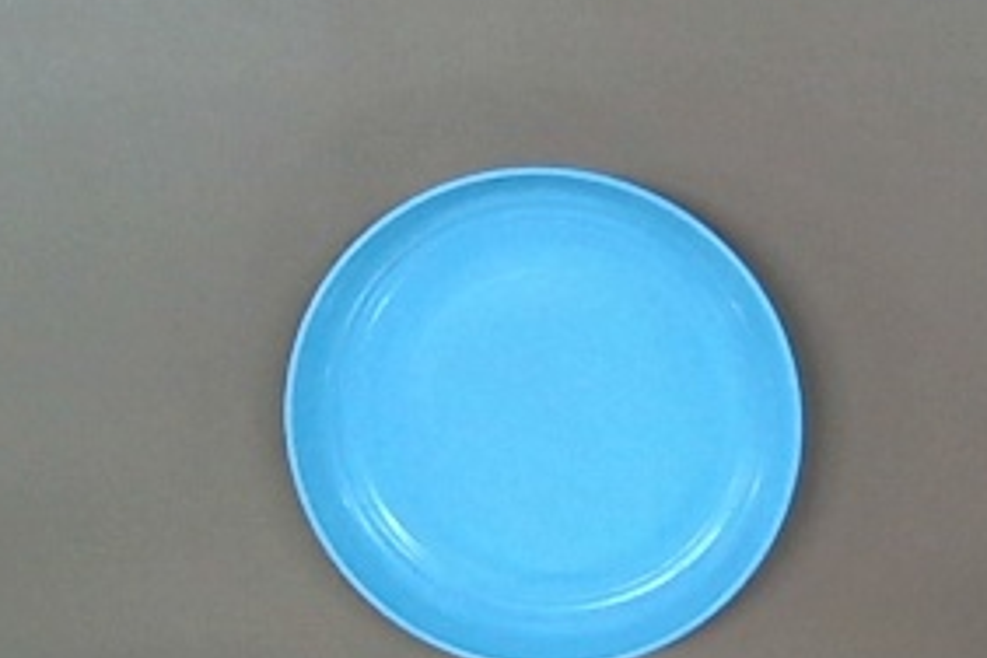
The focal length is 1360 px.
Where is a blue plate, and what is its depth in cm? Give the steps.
Position in the image: (544, 425)
Edges: (288, 420), (799, 420)
Span in pixels = 799 - 288 = 511 px
Physical span: about 20.0 cm
Depth = focal length * physical span / span in pixels = 1360 * 20.0 / 511 = 53.2 cm
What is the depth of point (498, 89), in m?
0.52
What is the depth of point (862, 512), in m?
0.55
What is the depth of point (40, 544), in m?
0.56
